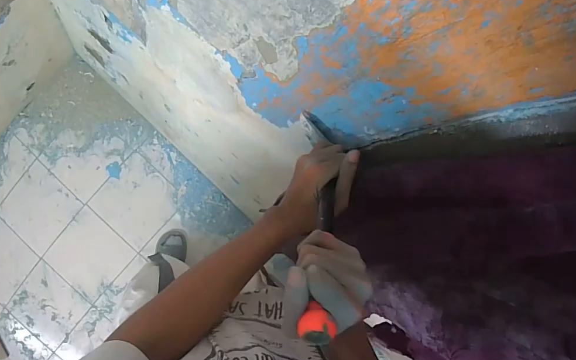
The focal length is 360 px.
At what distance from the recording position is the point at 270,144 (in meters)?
0.701

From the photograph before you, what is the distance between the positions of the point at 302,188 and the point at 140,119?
115.4 centimetres

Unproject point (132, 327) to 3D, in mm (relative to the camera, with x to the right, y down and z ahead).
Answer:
(-162, 152, 329)

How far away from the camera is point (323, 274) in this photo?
0.286 m

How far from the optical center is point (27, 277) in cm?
115.4

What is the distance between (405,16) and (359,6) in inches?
1.71

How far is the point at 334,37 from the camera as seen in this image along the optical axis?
0.347 m

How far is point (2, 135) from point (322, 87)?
1.393 metres

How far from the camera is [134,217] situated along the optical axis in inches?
52.95

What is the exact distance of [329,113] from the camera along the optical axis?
47.7 centimetres

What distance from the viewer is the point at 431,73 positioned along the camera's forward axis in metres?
0.294

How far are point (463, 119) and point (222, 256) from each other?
0.287 meters

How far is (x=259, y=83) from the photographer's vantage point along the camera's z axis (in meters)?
0.536

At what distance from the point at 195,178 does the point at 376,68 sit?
1193 millimetres

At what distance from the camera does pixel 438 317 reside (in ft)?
1.991

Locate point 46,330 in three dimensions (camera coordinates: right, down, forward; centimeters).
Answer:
(-99.8, 59.4, 115.4)

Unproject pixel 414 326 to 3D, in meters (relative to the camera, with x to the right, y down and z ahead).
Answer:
(0.272, 0.287, 0.671)

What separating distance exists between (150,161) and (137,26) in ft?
2.685
